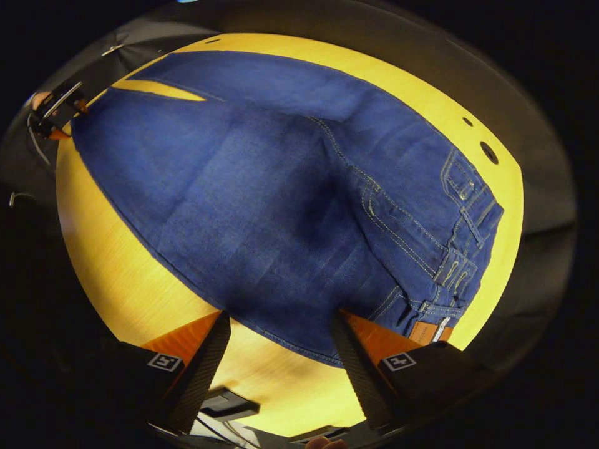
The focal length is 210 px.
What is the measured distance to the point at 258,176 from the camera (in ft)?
0.562

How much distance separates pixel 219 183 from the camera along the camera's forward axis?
0.166 meters

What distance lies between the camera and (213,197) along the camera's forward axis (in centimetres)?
16.5

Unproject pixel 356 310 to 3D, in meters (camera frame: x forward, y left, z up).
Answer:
(0.166, -0.055, -0.090)

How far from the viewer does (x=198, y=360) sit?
63mm

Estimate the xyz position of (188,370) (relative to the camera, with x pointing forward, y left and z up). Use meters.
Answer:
(0.052, 0.044, -0.070)

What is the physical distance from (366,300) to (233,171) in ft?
0.601

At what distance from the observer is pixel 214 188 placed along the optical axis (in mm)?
165

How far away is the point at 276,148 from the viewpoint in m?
0.175

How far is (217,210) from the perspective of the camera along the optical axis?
0.541 ft

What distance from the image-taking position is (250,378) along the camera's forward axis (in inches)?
6.17

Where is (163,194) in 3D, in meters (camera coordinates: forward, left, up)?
(0.161, 0.131, 0.035)

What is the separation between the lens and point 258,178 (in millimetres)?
171

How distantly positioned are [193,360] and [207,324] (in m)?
0.050
